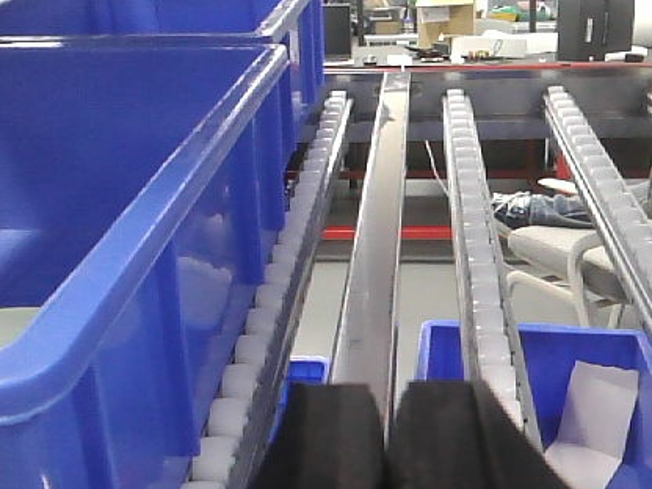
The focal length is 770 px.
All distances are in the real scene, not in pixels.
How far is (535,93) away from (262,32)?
0.569 meters

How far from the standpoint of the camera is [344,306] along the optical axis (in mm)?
555

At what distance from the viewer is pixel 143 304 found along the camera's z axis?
0.359 metres

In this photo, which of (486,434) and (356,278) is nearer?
(486,434)

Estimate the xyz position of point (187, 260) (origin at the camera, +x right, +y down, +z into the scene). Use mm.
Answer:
(-74, 9, 426)

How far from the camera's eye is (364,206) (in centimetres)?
71.5

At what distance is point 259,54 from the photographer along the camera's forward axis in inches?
25.57

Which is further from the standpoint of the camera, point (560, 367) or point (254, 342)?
point (560, 367)

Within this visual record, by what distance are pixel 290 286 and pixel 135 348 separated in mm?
318

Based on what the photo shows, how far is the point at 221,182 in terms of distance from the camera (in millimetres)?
506

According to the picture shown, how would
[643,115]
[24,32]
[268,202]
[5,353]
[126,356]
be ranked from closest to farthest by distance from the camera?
[5,353] < [126,356] < [268,202] < [24,32] < [643,115]

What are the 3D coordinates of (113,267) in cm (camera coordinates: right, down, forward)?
(-7.9, 0.8, 30.0)

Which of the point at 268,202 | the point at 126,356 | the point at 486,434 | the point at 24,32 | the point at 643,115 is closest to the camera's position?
the point at 486,434

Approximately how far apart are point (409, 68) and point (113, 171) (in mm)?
605

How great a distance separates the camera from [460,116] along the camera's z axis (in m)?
1.027

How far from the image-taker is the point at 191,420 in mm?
423

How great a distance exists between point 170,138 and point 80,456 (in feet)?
1.360

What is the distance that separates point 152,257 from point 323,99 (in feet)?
2.775

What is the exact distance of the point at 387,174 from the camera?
2.599ft

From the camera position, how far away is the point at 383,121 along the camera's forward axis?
0.941 m

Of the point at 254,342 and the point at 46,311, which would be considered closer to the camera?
the point at 46,311

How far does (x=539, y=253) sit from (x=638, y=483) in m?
0.826

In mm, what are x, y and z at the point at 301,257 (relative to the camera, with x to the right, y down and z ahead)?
(-22, 12, 714)
